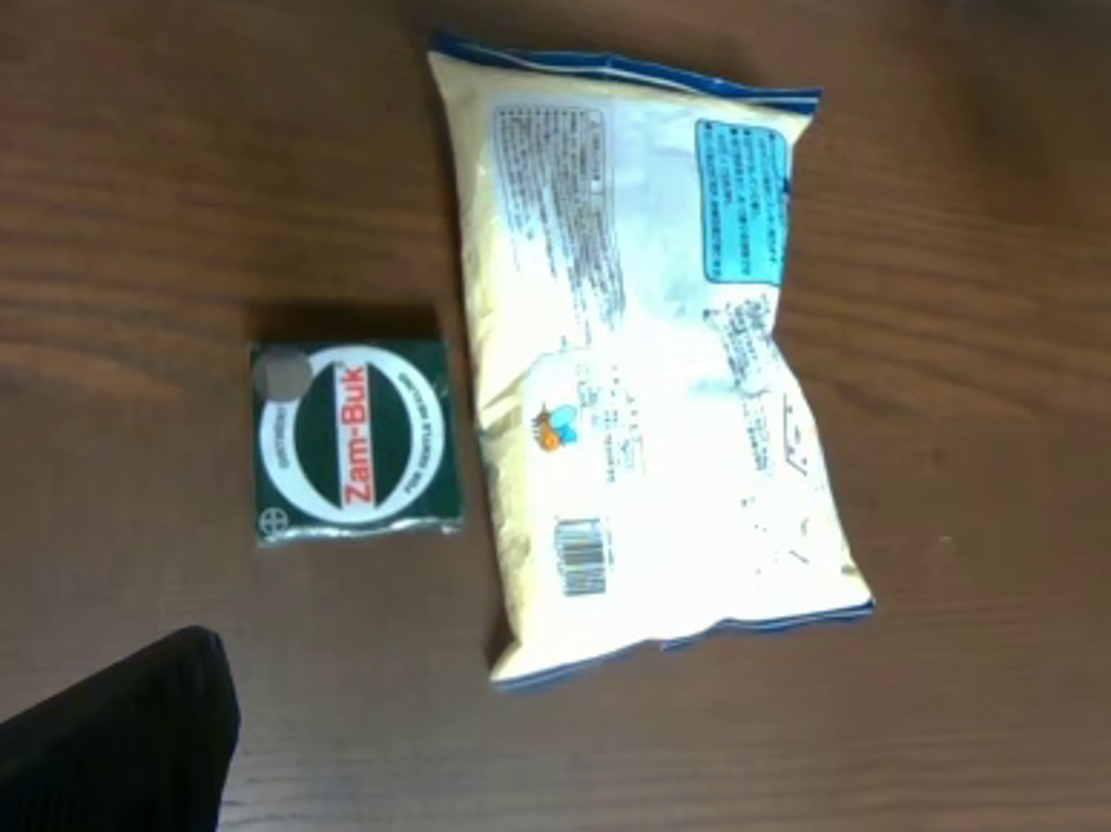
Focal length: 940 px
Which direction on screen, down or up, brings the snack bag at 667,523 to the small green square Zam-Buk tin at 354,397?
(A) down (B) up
(B)

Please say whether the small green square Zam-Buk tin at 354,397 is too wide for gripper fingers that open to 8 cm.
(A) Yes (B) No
(B)

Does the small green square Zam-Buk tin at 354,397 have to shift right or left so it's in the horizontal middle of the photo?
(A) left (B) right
(B)

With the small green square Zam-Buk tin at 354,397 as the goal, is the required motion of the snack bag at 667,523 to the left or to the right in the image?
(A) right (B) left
(B)

